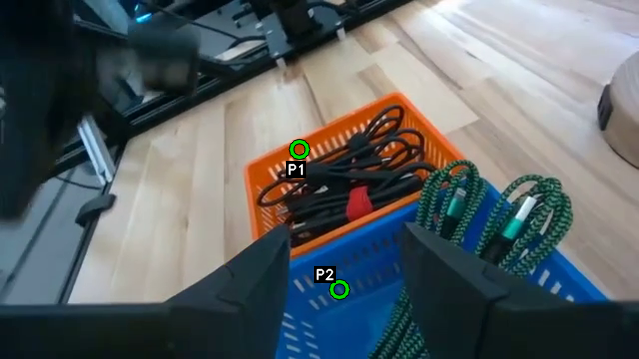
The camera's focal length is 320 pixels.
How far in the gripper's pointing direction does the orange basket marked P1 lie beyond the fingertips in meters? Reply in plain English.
0.186m ahead.
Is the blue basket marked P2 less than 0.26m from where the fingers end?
yes
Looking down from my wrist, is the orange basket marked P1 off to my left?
yes
